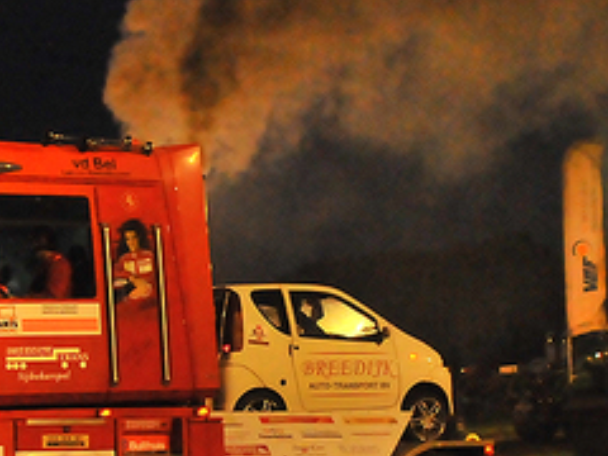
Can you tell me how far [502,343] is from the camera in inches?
2880

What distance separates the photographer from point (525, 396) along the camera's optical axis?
33118 mm

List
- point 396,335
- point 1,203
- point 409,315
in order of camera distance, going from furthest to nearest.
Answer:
point 409,315, point 396,335, point 1,203

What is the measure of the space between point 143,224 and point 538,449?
64.3 feet

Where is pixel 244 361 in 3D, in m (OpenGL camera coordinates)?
(-0.53, -1.18, -13.49)

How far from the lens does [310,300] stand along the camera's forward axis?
50.6ft

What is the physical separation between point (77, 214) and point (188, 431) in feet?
6.07

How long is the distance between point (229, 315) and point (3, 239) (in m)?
1.98

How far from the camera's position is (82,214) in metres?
11.3

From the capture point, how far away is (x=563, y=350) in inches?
1443

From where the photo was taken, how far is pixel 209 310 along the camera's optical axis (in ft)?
38.3

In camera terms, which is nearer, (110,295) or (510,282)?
(110,295)

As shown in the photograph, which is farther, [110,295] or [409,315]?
[409,315]

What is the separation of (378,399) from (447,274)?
2377 inches

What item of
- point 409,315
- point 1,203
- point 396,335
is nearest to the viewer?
point 1,203

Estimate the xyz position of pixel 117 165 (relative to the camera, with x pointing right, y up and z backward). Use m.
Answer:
(-1.41, 0.47, -11.53)

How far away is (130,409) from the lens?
1131 centimetres

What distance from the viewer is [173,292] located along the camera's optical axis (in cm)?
1148

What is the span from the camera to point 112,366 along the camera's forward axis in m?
11.1

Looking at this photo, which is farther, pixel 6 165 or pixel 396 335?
pixel 396 335

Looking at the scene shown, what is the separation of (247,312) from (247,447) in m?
3.18

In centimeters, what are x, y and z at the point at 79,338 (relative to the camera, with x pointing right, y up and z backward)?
(-164, -80, -1107)

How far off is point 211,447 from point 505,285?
6438 centimetres
